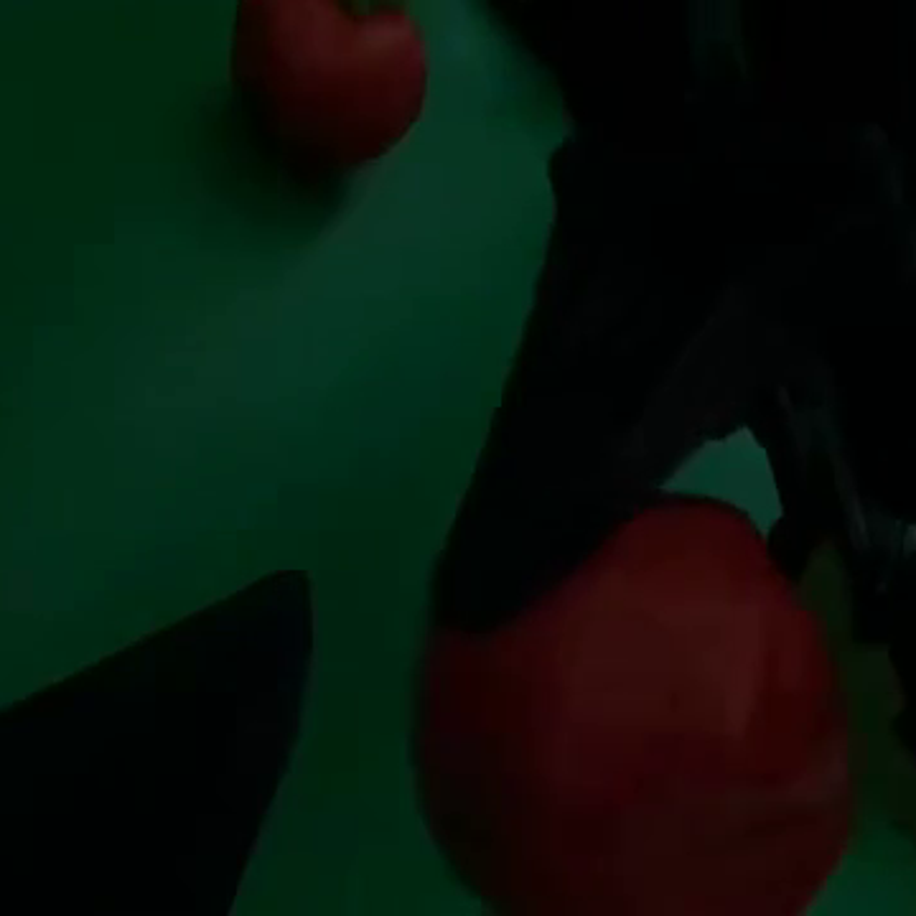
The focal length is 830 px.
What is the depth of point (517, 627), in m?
0.11
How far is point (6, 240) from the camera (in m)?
0.25
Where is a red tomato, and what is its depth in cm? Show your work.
Pixel: (637, 759)
Opposite edges: (423, 708), (840, 708)
Apparent size = 840 - 423 = 417 px
Physical size: about 6.1 cm
Distance from the camera = focal length * physical size / apparent size = 830 * 6.1 / 417 = 12.1 cm
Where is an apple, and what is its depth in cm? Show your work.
Pixel: (326, 59)
Opposite edges: (235, 83), (426, 83)
Apparent size = 426 - 235 = 191 px
Physical size: about 6.8 cm
Distance from the camera = focal length * physical size / apparent size = 830 * 6.8 / 191 = 29.5 cm
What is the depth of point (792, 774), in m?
0.11
